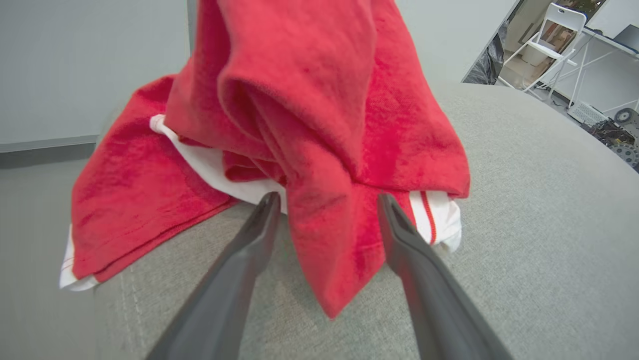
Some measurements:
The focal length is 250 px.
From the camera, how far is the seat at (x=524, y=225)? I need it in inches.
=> Maybe 9.4 in.
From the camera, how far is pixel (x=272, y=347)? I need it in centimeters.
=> 12.7 cm or so.
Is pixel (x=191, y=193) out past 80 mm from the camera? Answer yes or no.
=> Yes.
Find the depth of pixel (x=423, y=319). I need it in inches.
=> 2.5 in, roughly.
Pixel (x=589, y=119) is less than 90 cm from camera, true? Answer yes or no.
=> No.
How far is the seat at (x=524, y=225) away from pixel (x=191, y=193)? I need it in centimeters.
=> Around 30.5 cm, point to point.
